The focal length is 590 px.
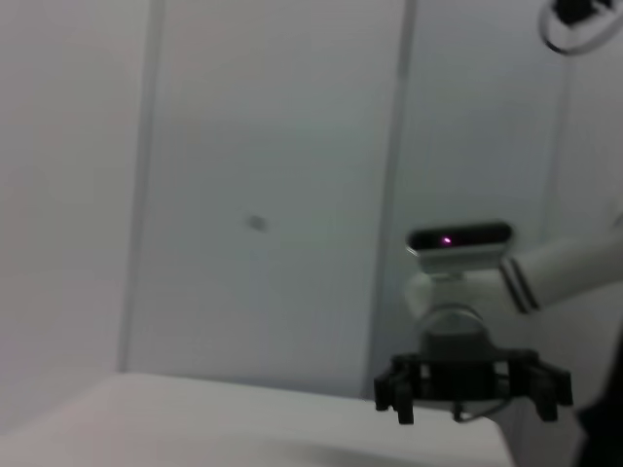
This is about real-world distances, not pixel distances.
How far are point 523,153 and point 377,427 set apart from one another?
46.2 centimetres

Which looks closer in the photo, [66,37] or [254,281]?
[66,37]

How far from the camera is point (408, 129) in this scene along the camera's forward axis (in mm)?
900

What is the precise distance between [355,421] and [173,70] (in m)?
0.57

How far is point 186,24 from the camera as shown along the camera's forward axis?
0.89 metres

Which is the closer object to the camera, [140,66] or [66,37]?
[66,37]

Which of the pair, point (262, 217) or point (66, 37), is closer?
point (66, 37)

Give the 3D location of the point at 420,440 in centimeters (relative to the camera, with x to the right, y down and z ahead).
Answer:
(14.4, 25.7, 75.0)

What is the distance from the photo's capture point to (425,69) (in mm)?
897

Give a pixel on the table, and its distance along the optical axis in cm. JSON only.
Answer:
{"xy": [196, 417], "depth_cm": 75.7}

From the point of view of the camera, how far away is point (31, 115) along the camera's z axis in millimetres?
638

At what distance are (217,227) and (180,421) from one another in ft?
0.95

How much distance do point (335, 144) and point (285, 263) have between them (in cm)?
19.5

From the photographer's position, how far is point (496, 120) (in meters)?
0.90

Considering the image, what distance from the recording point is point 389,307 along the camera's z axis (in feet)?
2.99

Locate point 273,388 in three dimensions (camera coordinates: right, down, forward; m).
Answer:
(-0.048, 0.230, 0.895)

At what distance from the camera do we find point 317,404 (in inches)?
33.14

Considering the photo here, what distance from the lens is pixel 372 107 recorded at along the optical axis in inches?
35.16
